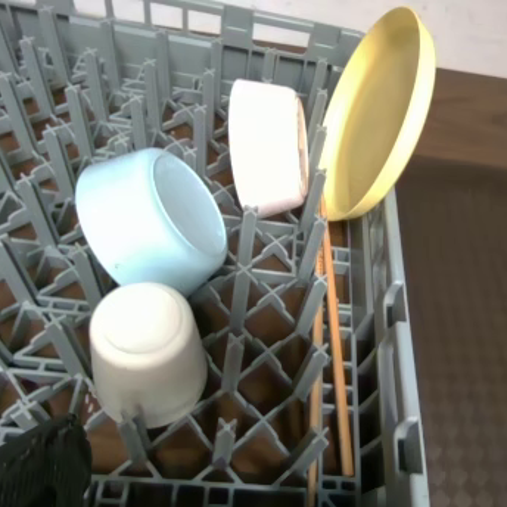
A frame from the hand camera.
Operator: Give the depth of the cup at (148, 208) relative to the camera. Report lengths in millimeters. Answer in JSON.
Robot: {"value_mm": 304}
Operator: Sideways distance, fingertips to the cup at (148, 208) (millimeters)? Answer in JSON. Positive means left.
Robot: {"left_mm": 101}
